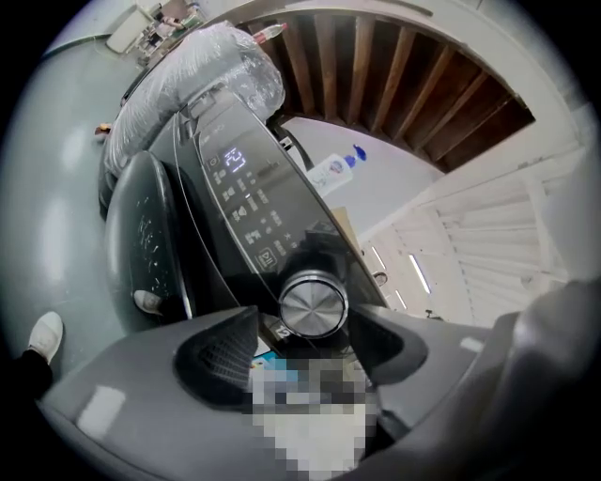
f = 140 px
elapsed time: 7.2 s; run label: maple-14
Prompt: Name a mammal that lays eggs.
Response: The platypus is a mammal that lays eggs.

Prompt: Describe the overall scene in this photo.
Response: A fisheye view shows a dark washing machine with a lit display and a round silver knob, with the gripper's grey jaws in front of it. Something wrapped in clear plastic stands beside the machine, and a wooden staircase and a white bottle with a blue cap are nearby. A person's white shoe shows on the pale floor at the left.

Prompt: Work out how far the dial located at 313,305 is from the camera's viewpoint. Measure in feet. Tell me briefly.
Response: Maybe 0.4 ft.

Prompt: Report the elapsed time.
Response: The elapsed time is 7.2 s.

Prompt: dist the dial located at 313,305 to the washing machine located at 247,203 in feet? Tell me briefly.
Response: roughly 0.4 ft

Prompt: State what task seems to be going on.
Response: The gripper seems to be reaching for or turning the knob on a washing machine.

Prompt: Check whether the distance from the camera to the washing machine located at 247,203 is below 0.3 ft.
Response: no

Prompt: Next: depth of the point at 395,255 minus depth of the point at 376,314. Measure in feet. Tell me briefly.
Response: by 11.4 ft

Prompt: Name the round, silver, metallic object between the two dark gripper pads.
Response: It is the control knob of the washing machine.

